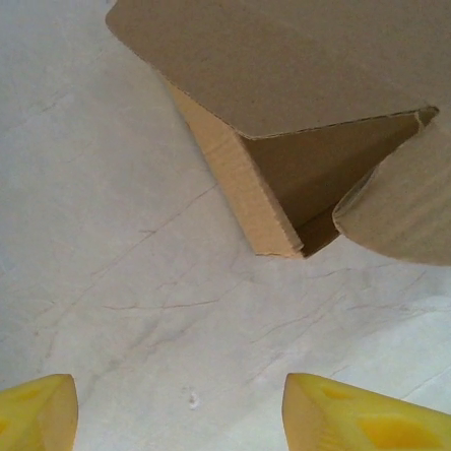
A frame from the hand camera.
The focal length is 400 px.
lateral move to align with the brown cardboard box at pixel (x=306, y=97)	right by 3.2 cm
up/down move to align with the brown cardboard box at pixel (x=306, y=97) (tool frame)	up by 6.2 cm
the brown cardboard box at pixel (x=306, y=97) forward distance from tips along the approach axis	3.8 cm
